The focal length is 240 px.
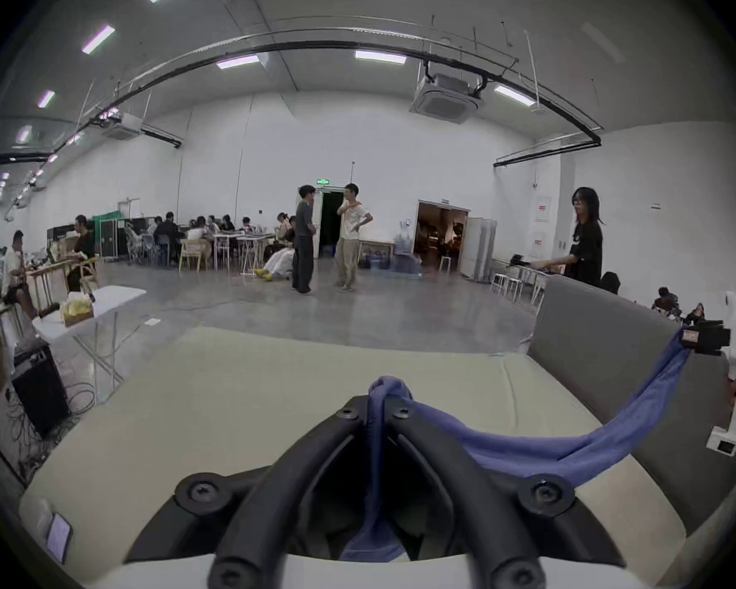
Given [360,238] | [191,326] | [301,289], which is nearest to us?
[191,326]

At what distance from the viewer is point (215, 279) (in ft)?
12.520

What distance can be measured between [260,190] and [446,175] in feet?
18.117

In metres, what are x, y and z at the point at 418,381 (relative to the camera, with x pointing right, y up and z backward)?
(0.212, -0.367, -0.940)

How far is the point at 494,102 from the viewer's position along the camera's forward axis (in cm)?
454.7

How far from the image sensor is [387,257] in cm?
627.3

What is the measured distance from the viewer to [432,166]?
20.140 feet

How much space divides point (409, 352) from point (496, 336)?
217.2cm

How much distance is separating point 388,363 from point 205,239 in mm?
4979

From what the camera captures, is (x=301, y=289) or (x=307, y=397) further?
(x=301, y=289)

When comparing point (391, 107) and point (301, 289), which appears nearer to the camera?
point (301, 289)

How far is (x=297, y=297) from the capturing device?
11.316ft

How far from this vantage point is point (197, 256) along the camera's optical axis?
424.2 centimetres

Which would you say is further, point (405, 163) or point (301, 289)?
point (405, 163)

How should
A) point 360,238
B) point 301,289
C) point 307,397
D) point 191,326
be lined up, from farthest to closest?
point 360,238
point 301,289
point 191,326
point 307,397

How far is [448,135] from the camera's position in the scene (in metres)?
5.851

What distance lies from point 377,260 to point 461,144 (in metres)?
4.555

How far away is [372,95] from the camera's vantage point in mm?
5415

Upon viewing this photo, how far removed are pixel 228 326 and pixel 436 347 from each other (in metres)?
2.227

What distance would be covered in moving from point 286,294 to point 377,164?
4800mm

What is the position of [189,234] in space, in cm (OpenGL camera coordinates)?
(-367.1, 121.7, -384.8)

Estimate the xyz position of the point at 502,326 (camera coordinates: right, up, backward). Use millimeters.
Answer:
(1998, -485, -3137)

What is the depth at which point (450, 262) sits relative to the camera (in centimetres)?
758.8
